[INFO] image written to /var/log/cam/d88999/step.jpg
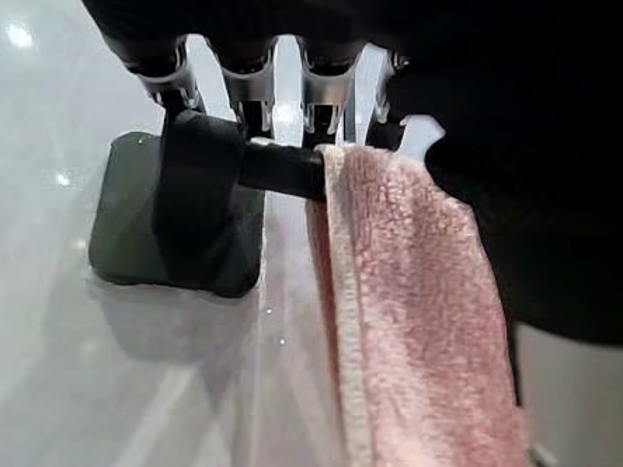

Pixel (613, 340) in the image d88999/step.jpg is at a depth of 6 cm.
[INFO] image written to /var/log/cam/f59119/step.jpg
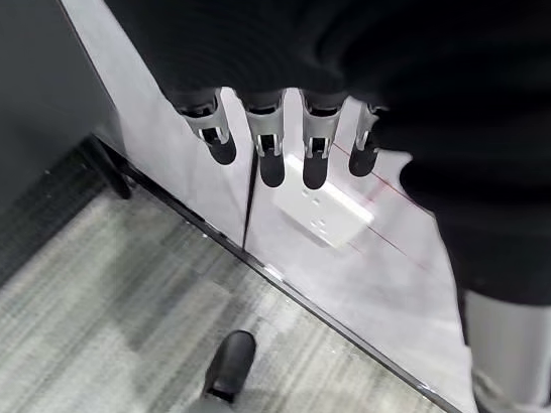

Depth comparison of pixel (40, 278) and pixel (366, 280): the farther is pixel (40, 278).
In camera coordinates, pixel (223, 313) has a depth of 61 cm.
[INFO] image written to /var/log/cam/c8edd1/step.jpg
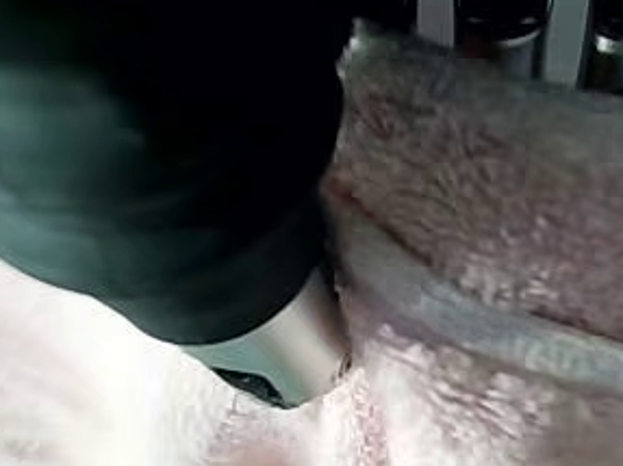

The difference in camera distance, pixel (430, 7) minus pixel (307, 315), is 12 cm.
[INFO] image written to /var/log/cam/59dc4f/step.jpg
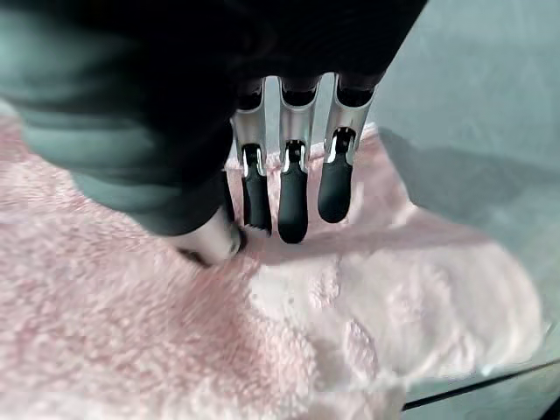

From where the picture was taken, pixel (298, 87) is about 11 cm away.
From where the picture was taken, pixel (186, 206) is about 7 cm away.
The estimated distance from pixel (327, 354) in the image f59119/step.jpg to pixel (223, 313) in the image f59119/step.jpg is 22 cm.
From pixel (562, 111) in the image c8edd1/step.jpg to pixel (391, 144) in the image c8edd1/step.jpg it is 3 cm.
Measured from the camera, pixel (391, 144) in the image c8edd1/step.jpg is 12 cm away.
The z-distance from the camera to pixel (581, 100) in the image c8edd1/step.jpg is 12 cm.
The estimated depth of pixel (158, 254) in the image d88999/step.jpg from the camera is 17 cm.
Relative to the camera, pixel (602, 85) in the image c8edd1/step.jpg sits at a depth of 13 cm.
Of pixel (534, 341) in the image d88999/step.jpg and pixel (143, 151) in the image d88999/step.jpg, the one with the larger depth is pixel (143, 151) in the image d88999/step.jpg.
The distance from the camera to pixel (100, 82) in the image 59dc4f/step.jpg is 4 cm.
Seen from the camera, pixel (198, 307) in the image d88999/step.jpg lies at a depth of 17 cm.
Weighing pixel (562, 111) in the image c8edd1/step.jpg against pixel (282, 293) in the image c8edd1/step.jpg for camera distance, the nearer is pixel (282, 293) in the image c8edd1/step.jpg.
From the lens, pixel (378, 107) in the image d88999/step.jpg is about 15 cm away.
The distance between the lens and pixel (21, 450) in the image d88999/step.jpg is 13 cm.
